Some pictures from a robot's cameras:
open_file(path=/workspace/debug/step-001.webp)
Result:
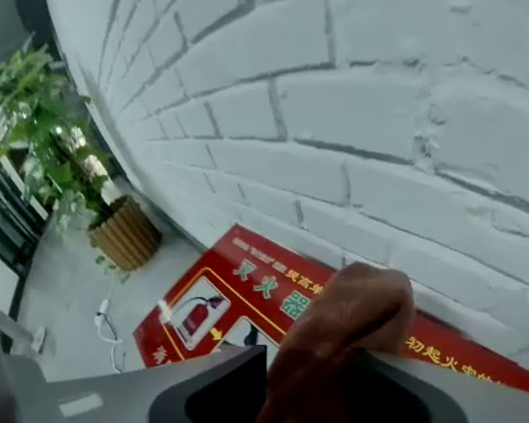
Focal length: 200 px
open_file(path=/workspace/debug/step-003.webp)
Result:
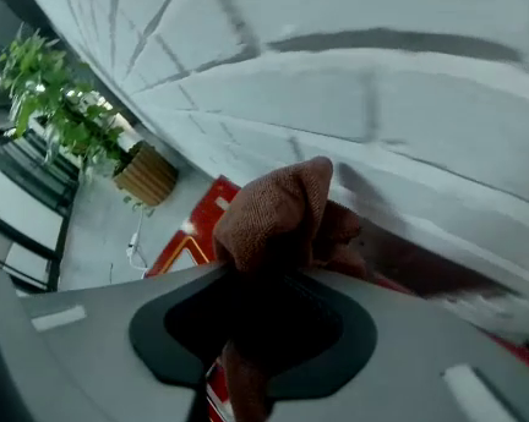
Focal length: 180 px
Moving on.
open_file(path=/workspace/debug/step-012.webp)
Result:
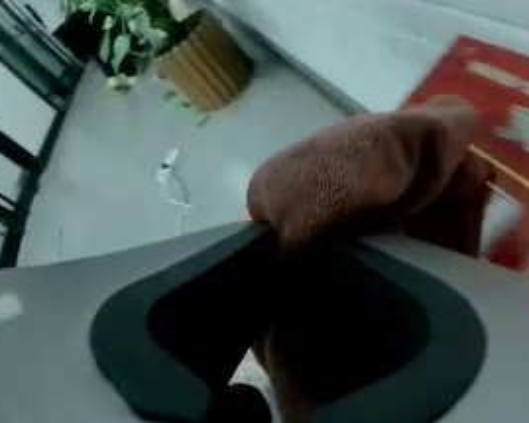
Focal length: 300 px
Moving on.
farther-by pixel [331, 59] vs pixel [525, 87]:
534 mm
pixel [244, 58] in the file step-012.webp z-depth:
1300 mm
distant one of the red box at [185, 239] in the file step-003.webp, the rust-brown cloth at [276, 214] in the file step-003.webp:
the red box
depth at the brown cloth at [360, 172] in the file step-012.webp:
95 mm
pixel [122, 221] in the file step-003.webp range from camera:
1482 mm
